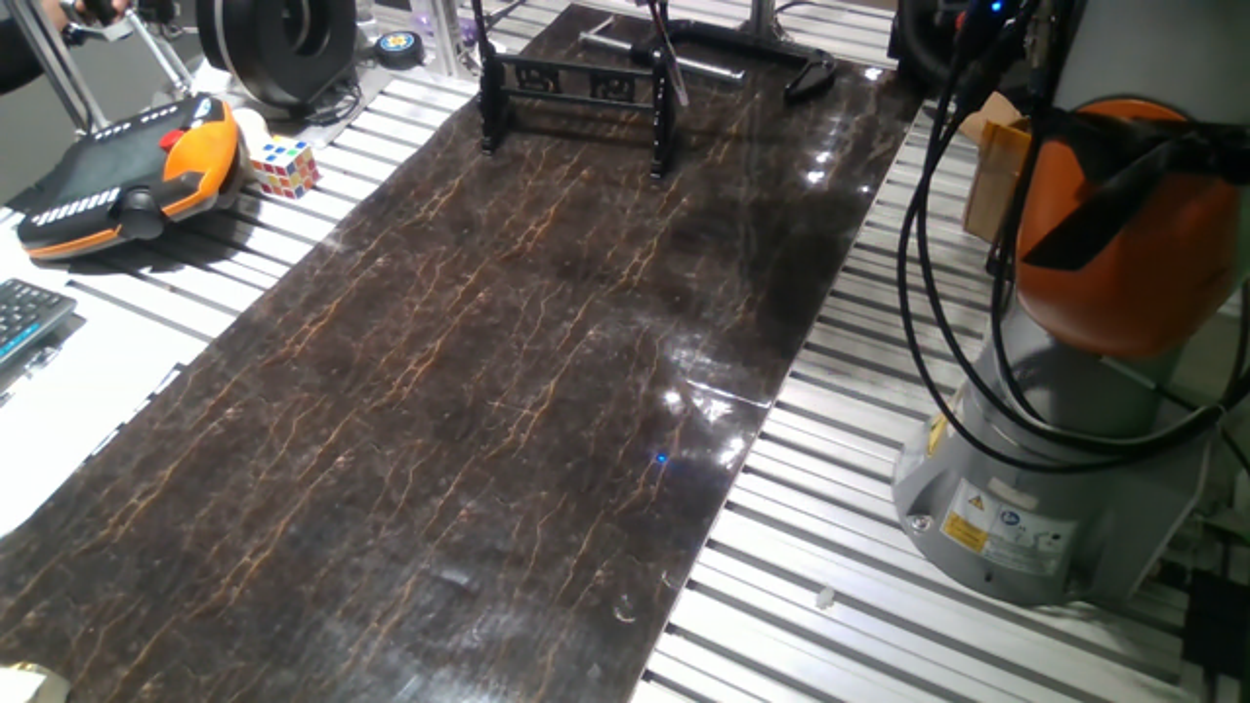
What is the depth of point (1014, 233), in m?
0.54
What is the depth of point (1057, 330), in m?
0.52
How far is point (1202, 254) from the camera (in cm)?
46.6
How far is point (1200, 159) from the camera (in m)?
0.45
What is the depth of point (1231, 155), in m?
0.45
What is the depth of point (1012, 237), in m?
0.54
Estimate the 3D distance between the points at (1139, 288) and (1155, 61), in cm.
11.6
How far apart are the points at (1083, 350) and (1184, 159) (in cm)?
11.8
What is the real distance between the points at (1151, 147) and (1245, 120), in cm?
4.0
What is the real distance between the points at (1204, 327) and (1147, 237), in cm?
6.6
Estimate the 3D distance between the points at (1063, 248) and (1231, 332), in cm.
10.6
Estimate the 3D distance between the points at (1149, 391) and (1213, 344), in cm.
4.3
